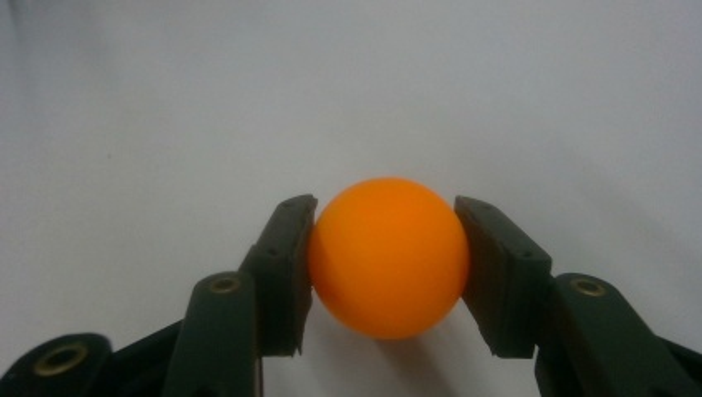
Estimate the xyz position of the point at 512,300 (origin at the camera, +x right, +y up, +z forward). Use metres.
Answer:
(0.031, -0.020, 0.069)

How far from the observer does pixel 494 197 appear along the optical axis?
0.150 meters

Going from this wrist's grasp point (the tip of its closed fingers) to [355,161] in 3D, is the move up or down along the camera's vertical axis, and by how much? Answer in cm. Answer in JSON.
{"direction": "up", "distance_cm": 2.3}

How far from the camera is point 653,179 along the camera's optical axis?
0.153m

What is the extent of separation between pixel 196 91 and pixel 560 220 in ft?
0.585

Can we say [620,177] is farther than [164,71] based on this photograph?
No

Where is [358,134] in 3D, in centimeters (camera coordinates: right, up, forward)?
(0.4, 2.9, 16.7)

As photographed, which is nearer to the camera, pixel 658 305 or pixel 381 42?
pixel 658 305

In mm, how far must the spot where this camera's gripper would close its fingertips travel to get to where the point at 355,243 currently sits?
37

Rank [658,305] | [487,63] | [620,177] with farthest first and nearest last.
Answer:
1. [487,63]
2. [620,177]
3. [658,305]

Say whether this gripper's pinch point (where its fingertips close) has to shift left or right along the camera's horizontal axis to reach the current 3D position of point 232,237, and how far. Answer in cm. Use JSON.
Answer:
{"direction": "left", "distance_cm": 5.5}

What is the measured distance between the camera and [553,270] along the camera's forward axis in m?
0.134

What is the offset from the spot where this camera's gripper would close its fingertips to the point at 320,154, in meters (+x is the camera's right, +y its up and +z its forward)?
(-0.022, 0.026, 0.049)

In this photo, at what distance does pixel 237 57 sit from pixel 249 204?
0.304 ft

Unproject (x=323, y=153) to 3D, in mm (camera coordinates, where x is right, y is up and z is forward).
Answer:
(-12, 20, 162)

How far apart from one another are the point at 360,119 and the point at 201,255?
0.302 feet

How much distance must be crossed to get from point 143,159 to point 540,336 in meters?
0.166

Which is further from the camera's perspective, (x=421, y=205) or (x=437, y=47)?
(x=437, y=47)

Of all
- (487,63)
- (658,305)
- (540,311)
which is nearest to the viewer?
(540,311)

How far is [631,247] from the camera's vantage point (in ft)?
0.453

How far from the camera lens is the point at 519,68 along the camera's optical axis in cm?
18.7

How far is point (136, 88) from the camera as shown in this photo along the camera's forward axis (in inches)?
7.23

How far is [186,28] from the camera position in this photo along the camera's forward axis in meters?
0.207

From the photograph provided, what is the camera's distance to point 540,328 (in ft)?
0.228

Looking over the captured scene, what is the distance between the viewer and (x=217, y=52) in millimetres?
196

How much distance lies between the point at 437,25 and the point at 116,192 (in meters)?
0.186

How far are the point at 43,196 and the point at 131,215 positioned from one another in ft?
0.138
